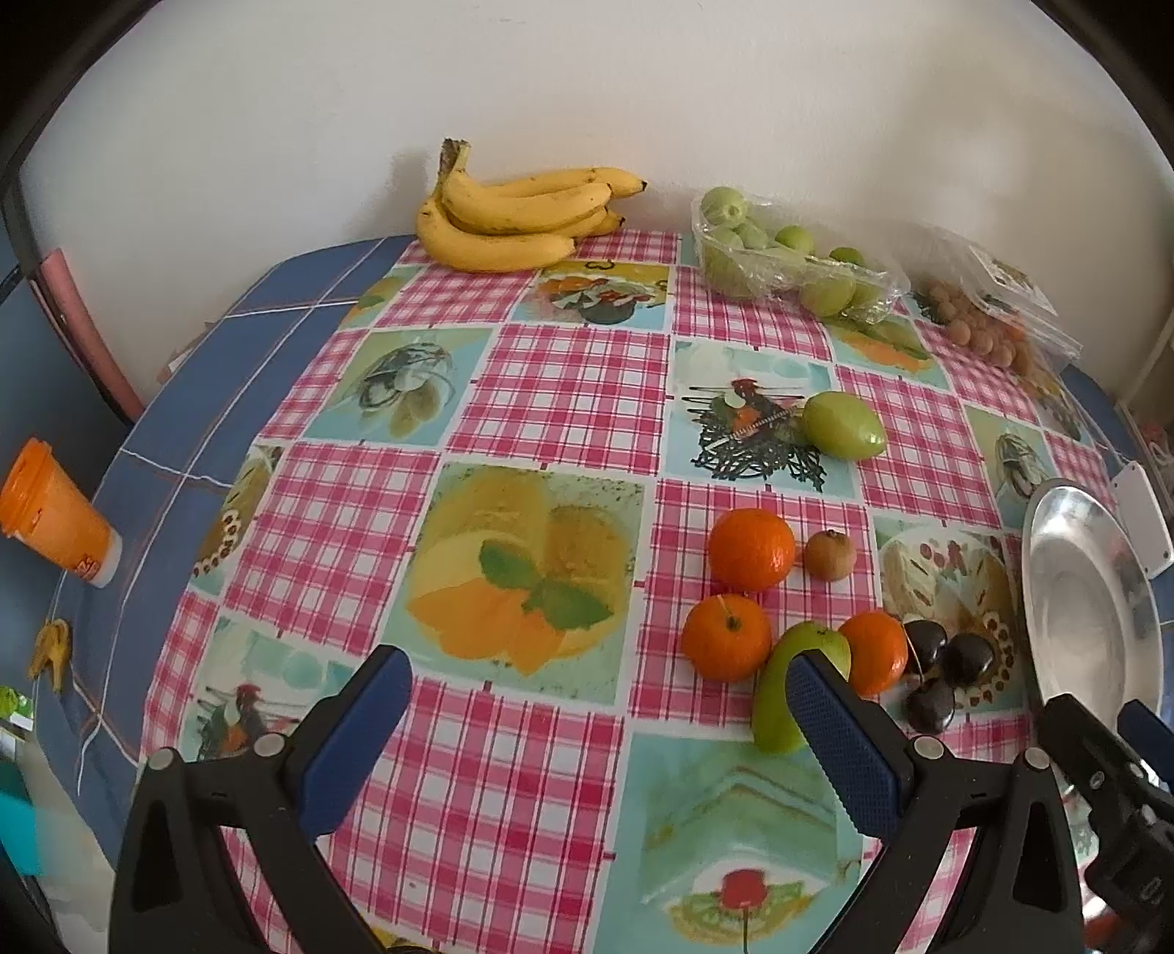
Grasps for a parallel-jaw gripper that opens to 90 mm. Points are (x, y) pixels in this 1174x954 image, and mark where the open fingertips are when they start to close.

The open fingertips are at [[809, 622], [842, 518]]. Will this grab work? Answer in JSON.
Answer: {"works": true}

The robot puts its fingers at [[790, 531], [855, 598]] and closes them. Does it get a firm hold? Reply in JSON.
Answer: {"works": true}

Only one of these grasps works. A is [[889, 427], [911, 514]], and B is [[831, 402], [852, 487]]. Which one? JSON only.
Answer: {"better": "B", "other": "misses"}

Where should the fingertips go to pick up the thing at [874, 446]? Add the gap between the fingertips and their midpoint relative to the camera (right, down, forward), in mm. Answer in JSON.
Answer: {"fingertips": [[804, 398], [866, 490]], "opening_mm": 75, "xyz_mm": [145, -46, 243]}

